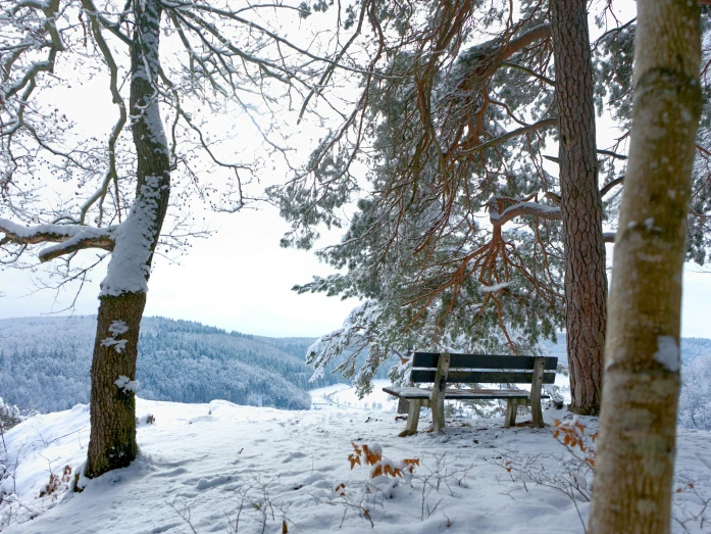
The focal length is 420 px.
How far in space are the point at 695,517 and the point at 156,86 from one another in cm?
572

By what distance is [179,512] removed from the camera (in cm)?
306

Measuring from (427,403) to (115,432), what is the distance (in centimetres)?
357

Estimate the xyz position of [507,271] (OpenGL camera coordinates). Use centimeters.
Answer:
(256, -7, -713)

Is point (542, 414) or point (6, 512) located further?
point (542, 414)

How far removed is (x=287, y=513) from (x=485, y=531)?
1.23 metres

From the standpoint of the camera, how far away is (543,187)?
795cm

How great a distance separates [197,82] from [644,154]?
4.57 m

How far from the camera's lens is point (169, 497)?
3.47m

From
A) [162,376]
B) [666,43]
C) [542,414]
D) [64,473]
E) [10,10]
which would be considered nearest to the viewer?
[666,43]

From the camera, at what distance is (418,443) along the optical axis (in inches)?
186

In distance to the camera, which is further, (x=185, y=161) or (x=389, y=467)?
(x=185, y=161)

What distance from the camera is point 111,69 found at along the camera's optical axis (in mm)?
5632

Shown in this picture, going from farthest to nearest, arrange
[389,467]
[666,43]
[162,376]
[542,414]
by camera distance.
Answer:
[162,376], [542,414], [389,467], [666,43]

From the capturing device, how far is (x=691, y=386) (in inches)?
1242

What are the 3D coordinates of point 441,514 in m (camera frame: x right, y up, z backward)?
(0.50, -1.44, -2.47)

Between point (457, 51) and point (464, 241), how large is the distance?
3.27 m

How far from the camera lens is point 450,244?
8.46m

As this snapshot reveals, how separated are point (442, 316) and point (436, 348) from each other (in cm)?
174

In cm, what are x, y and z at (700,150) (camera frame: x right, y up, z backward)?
(557, 188, -690)

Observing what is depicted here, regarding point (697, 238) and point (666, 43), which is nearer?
point (666, 43)

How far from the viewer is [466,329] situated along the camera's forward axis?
27.1 feet

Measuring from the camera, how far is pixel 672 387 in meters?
0.93
